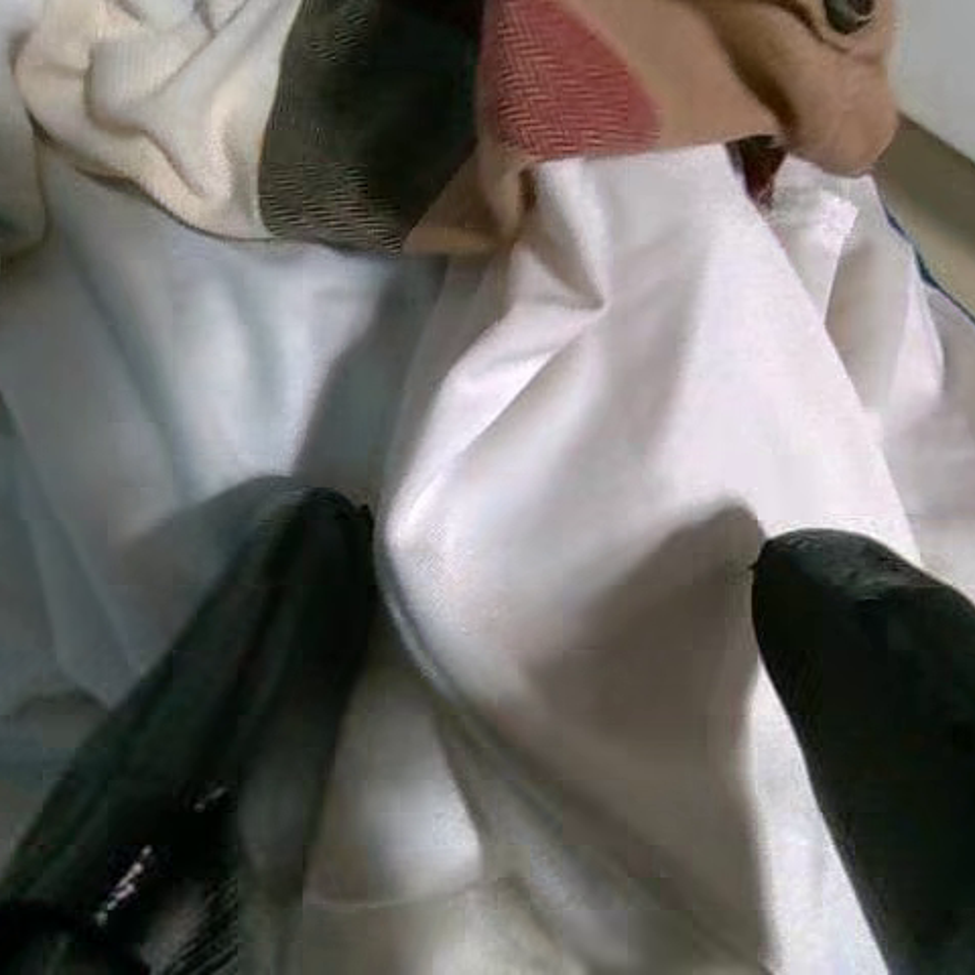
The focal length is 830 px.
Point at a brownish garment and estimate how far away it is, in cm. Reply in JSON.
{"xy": [419, 110], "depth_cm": 11.3}
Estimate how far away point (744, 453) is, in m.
0.111
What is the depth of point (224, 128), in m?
0.116
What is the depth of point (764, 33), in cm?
10.0
